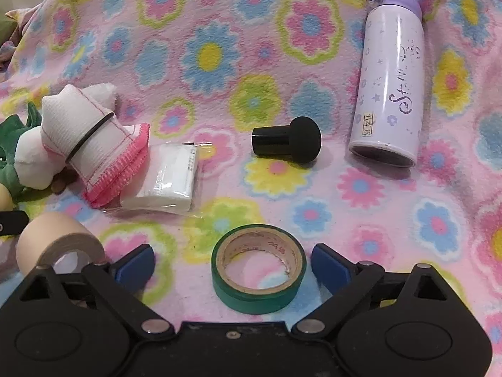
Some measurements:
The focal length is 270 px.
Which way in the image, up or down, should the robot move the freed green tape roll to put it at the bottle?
Up.

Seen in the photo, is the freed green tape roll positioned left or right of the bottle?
Left.

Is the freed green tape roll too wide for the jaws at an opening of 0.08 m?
No.

